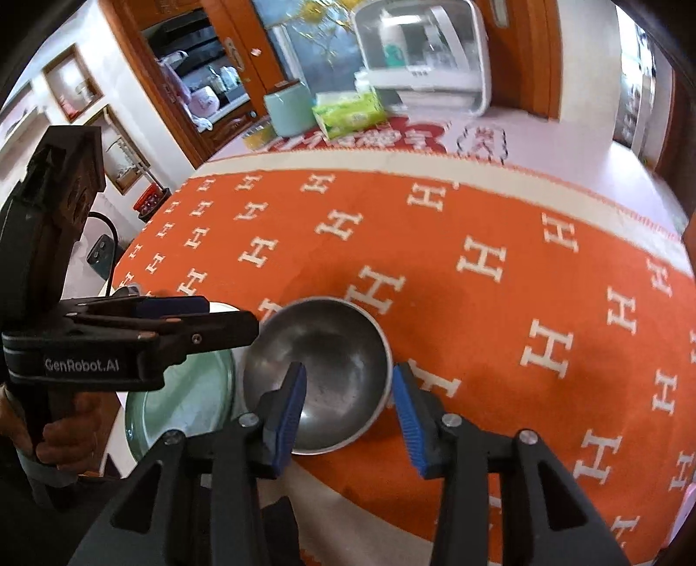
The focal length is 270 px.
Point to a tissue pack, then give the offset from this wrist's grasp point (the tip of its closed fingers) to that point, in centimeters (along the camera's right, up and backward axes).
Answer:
(348, 114), offset (-0.2, 39.6, -29.7)

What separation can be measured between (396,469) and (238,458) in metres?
0.15

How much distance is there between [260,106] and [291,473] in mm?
1093

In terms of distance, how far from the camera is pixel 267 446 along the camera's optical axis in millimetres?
71

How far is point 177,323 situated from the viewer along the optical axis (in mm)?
98

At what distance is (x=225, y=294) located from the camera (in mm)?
308

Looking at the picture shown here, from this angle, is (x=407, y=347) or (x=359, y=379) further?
(x=407, y=347)

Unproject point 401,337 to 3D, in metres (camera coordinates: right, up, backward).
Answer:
(0.045, -0.032, -0.221)

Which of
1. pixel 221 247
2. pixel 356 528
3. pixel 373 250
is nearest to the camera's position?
pixel 356 528

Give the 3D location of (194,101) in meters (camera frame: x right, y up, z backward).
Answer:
(-0.894, 1.150, -1.020)

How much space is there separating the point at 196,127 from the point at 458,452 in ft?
5.45

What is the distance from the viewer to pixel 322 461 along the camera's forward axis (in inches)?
7.19

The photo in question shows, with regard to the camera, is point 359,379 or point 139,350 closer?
point 139,350

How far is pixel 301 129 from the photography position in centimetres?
51.6

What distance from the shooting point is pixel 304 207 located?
35.6 cm

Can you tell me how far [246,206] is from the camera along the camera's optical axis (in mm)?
405

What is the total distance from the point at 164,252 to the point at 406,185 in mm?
455

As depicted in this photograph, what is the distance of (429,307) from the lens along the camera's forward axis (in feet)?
0.75
